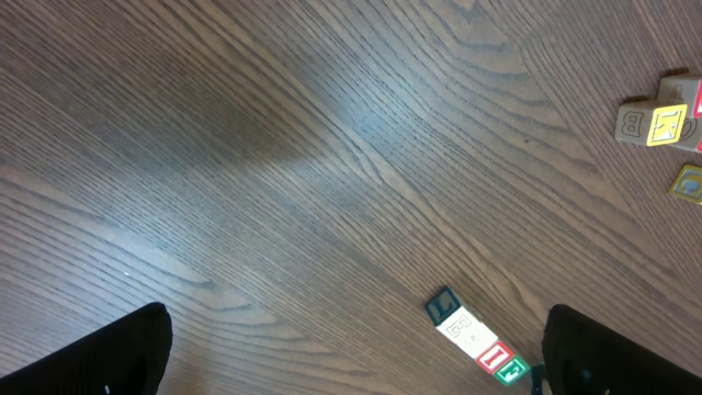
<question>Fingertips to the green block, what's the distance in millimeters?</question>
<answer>319 millimeters</answer>
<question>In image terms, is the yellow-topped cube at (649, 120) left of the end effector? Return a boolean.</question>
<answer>false</answer>
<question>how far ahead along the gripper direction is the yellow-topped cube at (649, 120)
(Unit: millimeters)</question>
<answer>199 millimeters</answer>
